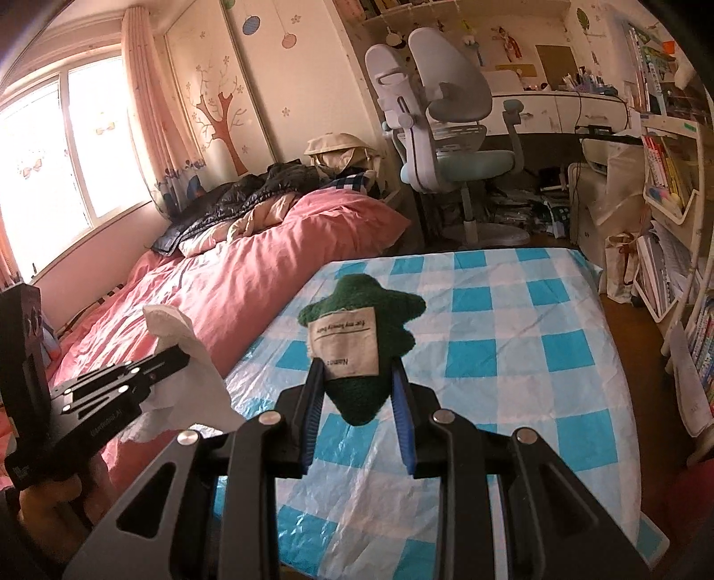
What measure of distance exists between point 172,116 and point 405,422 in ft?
6.51

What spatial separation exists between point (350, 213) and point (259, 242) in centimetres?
27.1

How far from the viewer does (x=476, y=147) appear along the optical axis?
0.66 metres

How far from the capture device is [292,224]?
2.443 feet

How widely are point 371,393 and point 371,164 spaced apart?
120.4cm

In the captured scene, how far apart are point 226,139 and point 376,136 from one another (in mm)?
993

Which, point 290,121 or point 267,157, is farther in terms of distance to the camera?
point 267,157

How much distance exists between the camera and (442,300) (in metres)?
0.38

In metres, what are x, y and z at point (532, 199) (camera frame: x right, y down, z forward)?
(0.994, -0.567, 1.245)

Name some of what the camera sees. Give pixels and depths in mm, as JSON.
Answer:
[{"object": "white label", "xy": [357, 339], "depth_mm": 118}, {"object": "checked cloth", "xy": [513, 357], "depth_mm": 253}]

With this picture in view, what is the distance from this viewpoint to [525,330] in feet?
0.90

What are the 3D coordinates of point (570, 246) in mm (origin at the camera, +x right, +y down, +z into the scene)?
(1087, -271, 1069)

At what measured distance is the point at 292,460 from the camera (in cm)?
6.5

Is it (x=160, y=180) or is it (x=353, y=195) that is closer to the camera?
(x=353, y=195)

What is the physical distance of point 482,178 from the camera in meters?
0.69

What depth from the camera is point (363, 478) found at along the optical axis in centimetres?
20.0

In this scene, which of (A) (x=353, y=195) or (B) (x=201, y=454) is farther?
(A) (x=353, y=195)

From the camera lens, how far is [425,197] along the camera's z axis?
1.44m
